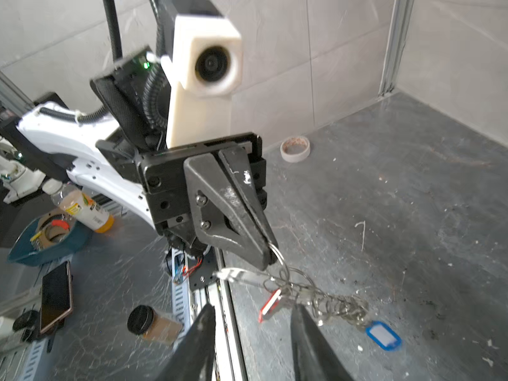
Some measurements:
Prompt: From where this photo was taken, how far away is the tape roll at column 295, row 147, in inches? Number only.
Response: 27.0

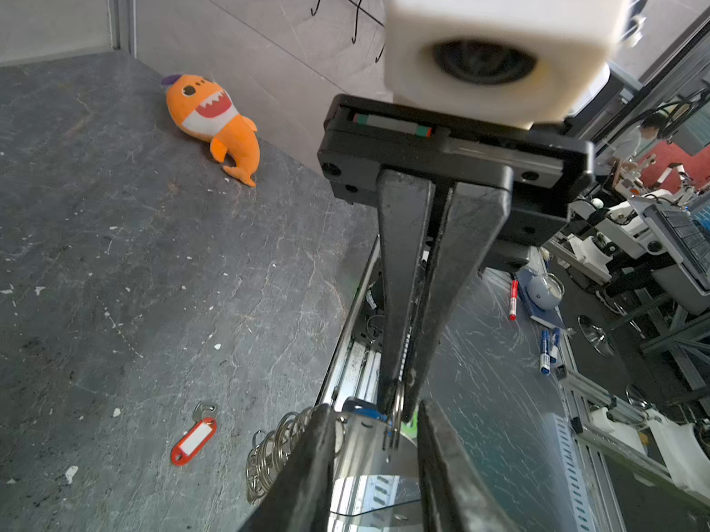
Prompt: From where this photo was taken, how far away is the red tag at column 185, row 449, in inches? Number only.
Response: 12.9

